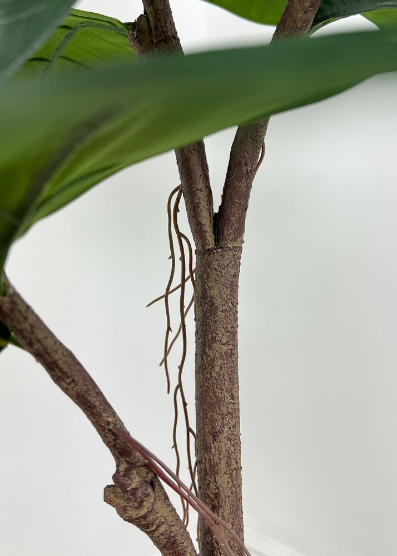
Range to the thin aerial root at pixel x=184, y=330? It's roughly 15.7 in from the lens.
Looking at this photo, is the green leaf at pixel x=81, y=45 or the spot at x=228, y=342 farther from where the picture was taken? It's the green leaf at pixel x=81, y=45.
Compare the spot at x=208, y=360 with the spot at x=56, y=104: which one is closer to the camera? The spot at x=56, y=104 is the nearer one.
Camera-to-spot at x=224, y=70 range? About 6.7 in.
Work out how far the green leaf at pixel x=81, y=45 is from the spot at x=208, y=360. Estimated: 7.8 in.
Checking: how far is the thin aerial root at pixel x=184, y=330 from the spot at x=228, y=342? Somewhere around 2.7 in.
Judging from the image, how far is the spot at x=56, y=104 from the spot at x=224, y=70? approx 1.6 in
